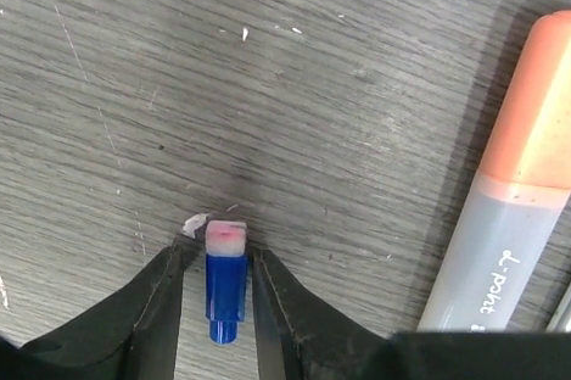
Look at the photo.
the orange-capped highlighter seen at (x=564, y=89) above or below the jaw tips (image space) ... Above
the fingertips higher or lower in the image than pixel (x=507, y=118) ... Lower
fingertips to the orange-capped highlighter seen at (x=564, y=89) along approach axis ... 0.3 inches
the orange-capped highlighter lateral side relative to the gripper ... Right
